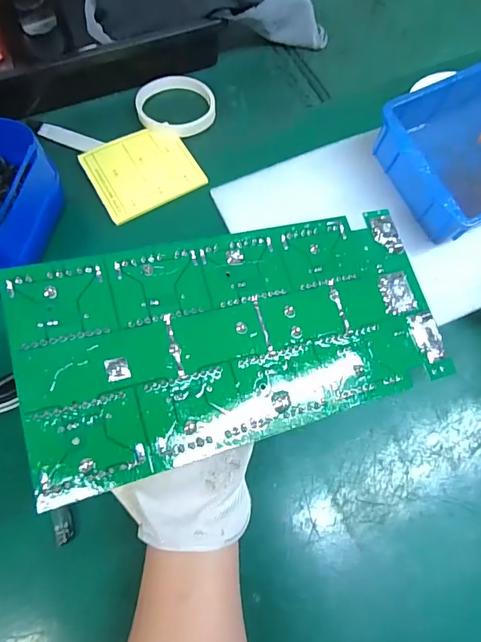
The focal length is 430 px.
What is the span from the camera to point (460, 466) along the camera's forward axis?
0.349 metres

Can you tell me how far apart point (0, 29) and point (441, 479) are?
0.654 m

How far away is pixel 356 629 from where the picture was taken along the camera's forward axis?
0.310m

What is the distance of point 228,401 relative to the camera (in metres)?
0.270

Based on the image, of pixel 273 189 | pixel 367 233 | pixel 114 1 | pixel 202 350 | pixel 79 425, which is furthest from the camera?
pixel 114 1

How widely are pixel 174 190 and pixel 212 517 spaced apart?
0.313 metres

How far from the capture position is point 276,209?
42.7 centimetres

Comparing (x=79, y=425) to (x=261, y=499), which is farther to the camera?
(x=261, y=499)

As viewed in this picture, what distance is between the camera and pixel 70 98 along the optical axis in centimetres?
50.0

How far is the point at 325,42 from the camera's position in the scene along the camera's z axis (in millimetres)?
522

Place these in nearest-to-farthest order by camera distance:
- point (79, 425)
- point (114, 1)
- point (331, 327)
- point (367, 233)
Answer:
point (79, 425) < point (331, 327) < point (367, 233) < point (114, 1)

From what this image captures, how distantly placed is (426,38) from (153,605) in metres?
0.671

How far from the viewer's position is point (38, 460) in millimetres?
232

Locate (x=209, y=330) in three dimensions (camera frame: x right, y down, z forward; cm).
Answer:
(-2.0, 0.6, 27.9)

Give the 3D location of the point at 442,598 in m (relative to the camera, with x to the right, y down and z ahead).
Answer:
(0.146, 0.199, 0.316)

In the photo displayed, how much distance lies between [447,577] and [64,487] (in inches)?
11.01

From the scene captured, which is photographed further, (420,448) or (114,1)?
(114,1)

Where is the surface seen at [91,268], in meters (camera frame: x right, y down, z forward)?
(-0.094, -0.033, 0.270)

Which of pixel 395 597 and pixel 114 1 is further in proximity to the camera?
pixel 114 1

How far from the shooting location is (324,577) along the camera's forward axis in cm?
32.3

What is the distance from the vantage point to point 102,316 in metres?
0.265

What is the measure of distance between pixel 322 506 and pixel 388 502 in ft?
0.171

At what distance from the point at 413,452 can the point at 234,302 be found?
0.198m
